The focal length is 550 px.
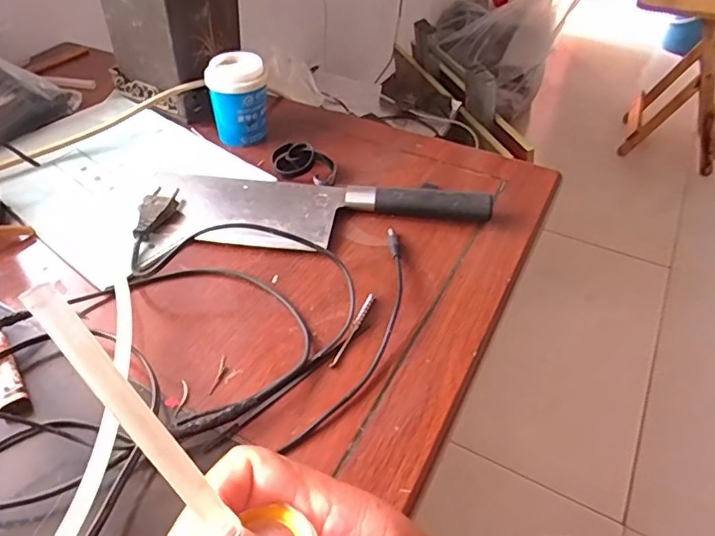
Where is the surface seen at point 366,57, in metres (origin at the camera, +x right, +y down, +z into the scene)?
(0.017, -0.542, 1.442)

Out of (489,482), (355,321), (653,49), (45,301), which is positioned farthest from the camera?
(653,49)

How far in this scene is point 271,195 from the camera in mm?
477

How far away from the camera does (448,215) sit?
0.467 m

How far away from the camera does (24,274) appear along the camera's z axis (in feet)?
1.326

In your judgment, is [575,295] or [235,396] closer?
[235,396]

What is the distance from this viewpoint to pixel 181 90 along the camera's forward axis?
0.544 m

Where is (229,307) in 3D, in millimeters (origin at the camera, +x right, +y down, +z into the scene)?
(-95, 29, 393)

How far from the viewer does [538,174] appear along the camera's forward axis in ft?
1.745

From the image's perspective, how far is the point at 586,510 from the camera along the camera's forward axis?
104.9 centimetres

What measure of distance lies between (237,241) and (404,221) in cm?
14.0

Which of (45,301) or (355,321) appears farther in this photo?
(355,321)

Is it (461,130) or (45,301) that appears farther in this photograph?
(461,130)

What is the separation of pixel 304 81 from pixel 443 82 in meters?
0.508

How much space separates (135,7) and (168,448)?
48.9 cm

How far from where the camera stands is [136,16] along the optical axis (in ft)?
1.709

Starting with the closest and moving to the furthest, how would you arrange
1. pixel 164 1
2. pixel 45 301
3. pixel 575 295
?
1. pixel 45 301
2. pixel 164 1
3. pixel 575 295

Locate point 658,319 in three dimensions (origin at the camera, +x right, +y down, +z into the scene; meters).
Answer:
(0.756, 0.134, 1.494)

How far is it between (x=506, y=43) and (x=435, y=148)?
154.8 centimetres

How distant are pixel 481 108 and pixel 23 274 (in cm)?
99.4

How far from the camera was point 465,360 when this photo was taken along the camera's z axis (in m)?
0.370

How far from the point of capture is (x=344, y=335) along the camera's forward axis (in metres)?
0.376

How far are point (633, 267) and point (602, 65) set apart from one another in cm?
131.3
